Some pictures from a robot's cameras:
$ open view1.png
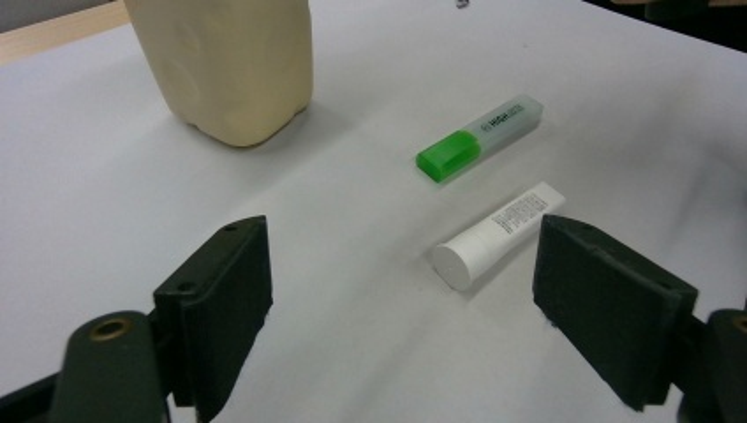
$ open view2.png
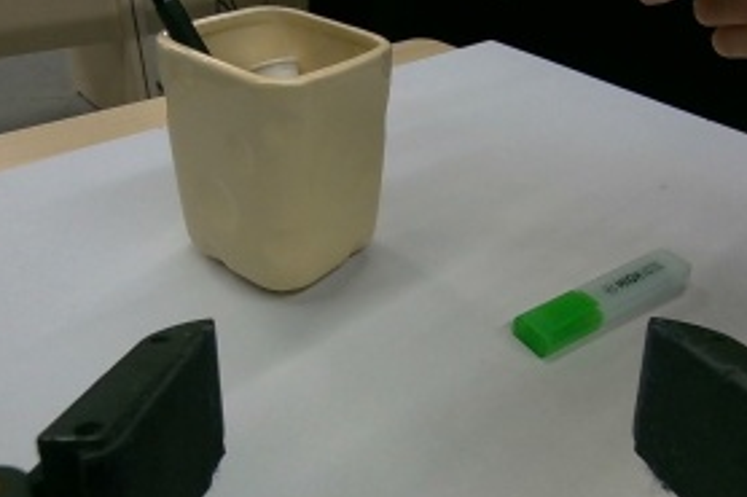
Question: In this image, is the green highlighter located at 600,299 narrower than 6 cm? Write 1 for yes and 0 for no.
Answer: 1

